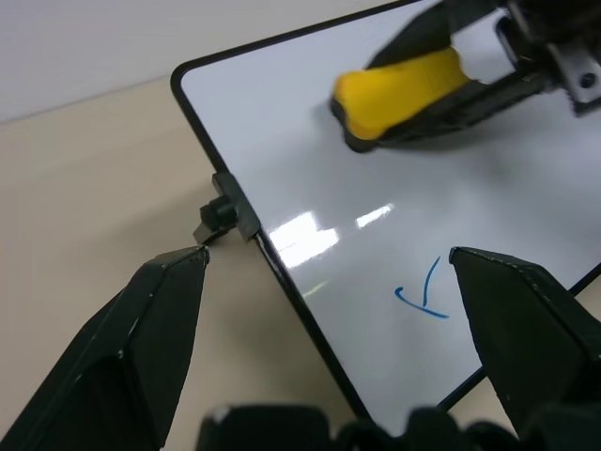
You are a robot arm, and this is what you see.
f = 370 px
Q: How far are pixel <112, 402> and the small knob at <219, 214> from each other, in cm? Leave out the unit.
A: 10.7
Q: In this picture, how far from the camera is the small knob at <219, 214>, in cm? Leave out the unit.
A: 16.2
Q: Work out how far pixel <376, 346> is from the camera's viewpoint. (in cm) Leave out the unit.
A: 16.1
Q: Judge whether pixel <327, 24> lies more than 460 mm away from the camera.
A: no
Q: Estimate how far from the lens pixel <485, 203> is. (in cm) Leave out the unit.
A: 19.7
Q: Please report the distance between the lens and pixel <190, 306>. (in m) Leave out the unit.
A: 0.088
